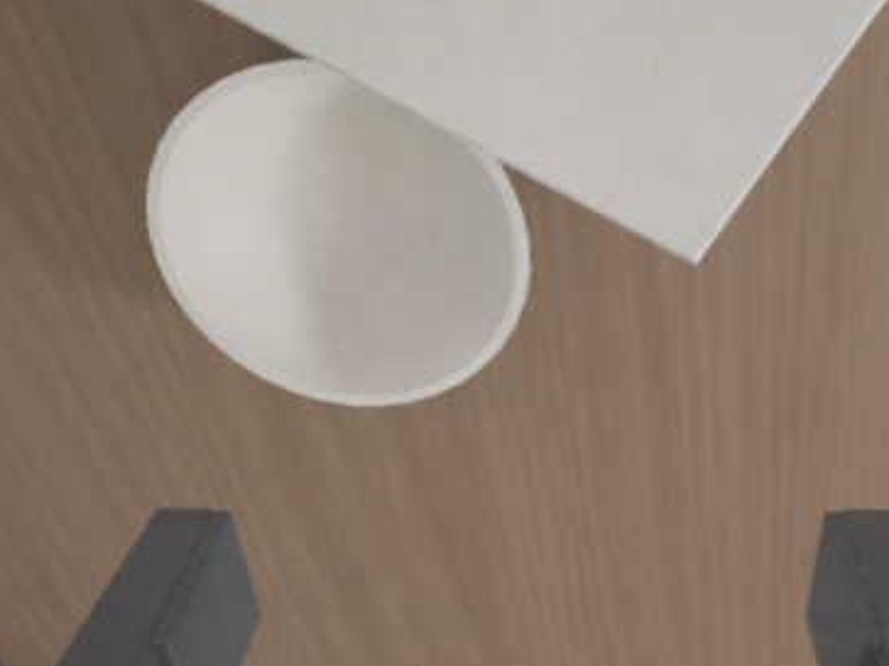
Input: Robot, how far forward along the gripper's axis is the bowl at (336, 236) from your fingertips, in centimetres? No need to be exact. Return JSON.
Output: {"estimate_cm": 12}
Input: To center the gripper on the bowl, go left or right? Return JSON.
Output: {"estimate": "left"}
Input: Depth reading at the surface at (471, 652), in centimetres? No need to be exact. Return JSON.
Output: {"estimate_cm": 33}
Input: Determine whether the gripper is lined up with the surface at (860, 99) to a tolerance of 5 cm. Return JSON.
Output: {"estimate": false}
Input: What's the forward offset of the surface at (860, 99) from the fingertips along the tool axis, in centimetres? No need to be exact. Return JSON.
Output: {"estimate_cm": 12}
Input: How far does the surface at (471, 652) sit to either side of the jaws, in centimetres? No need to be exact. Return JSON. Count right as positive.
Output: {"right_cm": -3}
